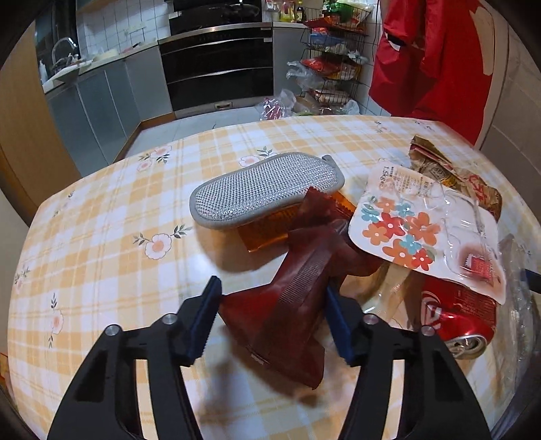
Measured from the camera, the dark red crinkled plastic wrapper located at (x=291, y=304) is 9.6 centimeters away.
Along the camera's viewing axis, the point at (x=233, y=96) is 154.0 centimeters out.
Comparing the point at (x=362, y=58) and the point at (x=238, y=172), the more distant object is the point at (x=362, y=58).
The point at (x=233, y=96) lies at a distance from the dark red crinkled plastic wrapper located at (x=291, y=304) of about 187.5 centimeters.
